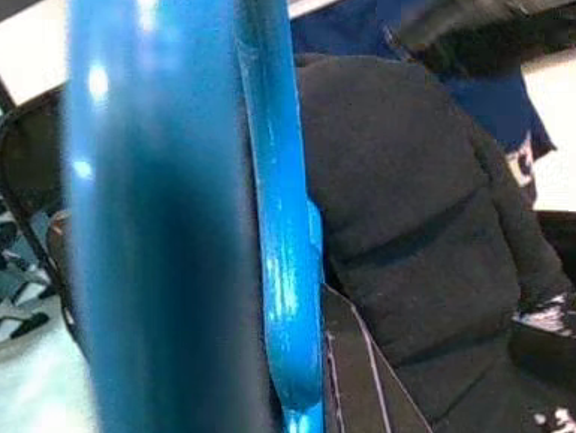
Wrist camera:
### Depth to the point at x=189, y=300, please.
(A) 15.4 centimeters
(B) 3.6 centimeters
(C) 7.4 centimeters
(C) 7.4 centimeters

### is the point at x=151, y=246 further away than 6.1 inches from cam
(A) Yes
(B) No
(B) No

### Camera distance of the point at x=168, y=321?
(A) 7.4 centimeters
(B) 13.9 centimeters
(A) 7.4 centimeters

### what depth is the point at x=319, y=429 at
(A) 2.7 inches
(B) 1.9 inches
(A) 2.7 inches

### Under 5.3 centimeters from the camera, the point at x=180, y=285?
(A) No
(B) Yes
(A) No

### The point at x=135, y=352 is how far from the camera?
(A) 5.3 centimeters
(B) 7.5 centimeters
(B) 7.5 centimeters

